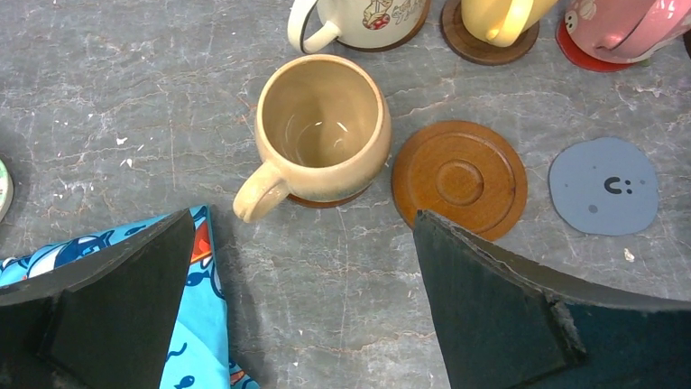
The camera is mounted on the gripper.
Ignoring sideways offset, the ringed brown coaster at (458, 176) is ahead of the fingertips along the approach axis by 12.5cm.
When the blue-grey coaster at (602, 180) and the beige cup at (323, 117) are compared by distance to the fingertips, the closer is the beige cup.
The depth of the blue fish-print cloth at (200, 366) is 26.9cm.
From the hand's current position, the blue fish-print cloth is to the left.
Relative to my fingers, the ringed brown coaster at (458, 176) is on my right.
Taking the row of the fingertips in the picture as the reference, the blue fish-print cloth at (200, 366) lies below it.
